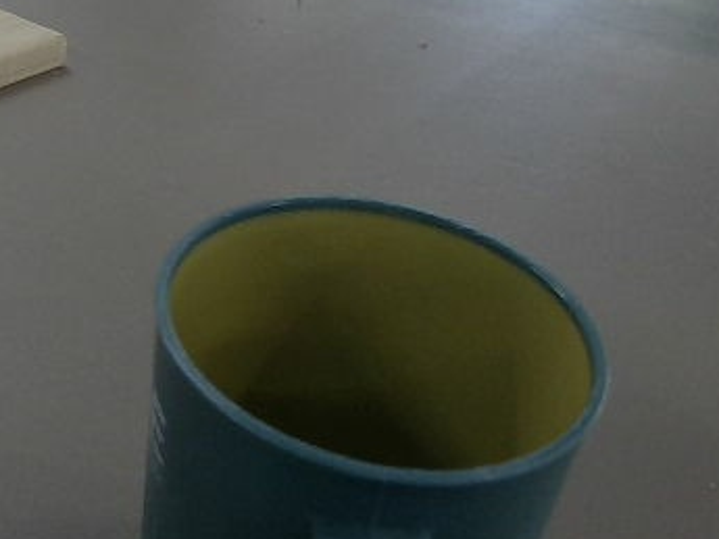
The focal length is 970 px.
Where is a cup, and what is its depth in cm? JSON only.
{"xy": [380, 388], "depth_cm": 22.4}
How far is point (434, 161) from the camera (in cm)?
45.5
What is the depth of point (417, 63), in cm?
56.3
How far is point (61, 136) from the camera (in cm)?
43.4
